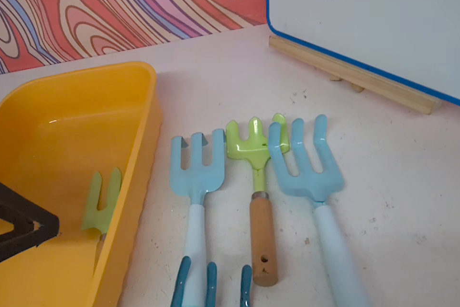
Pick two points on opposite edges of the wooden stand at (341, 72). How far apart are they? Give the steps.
True size ≈ 21.8 cm
Edge pixels: (269, 44), (434, 109)
Apparent size = √((434 − 269)² + (109 − 44)²) = 177 px
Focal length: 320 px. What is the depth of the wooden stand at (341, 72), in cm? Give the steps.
Depth = focal length × true size / apparent size = 320 × 21.8 / 177 = 39.4 cm
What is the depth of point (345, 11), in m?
0.349
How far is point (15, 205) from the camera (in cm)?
25.2
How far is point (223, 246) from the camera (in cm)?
33.0
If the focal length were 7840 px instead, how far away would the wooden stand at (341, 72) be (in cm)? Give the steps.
Depth = focal length × true size / apparent size = 7840 × 21.8 / 177 = 965.6 cm
